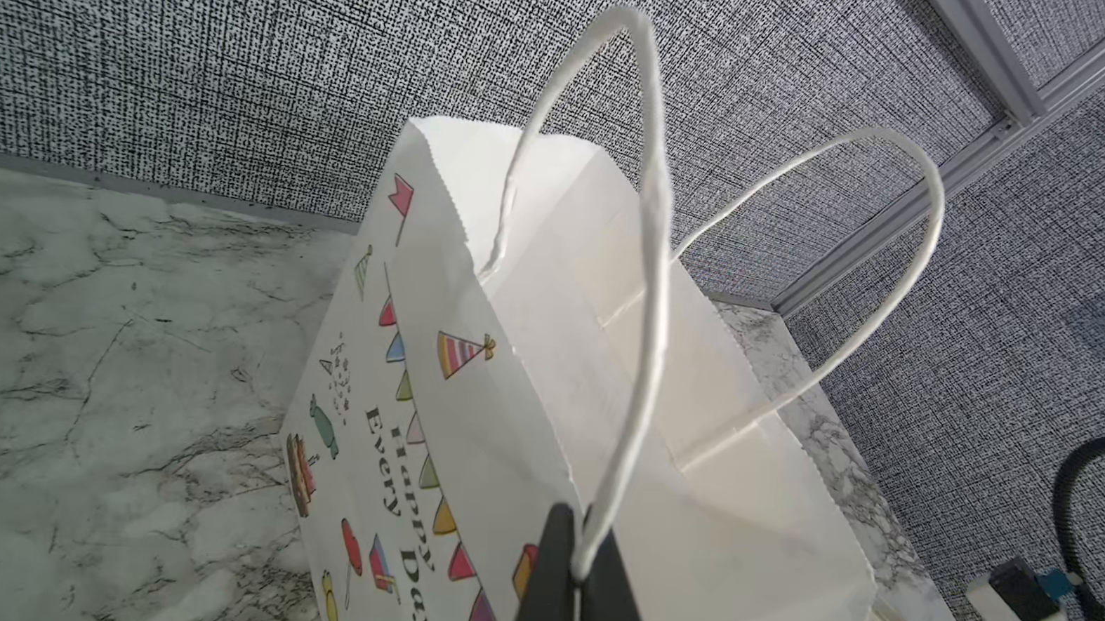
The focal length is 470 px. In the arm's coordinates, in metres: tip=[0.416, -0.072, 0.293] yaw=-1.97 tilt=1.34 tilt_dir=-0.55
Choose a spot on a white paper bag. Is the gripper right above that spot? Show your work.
White paper bag: at (462, 403)
Where the gripper would land: (557, 530)
Offset right in the picture: about -0.009 m
Offset up in the picture: about 0.046 m
Picture right, in the arm's axes = (cos(yaw), sin(yaw)) = (cos(-1.97), sin(-1.97)) = (-0.389, -0.921)
Picture up, in the arm's axes = (-sin(yaw), cos(yaw)) = (0.921, -0.389)
Move = offset right * picture right + offset up * picture up = -0.009 * (-0.389, -0.921) + 0.046 * (0.921, -0.389) = (0.046, -0.010) m
Target = tip + move = (0.416, -0.072) + (0.046, -0.010) = (0.462, -0.082) m
Distance to move = sqrt(0.046^2 + (-0.010)^2) = 0.047 m
Lined up (within 0.02 m)? 0.047 >= 0.02, so no
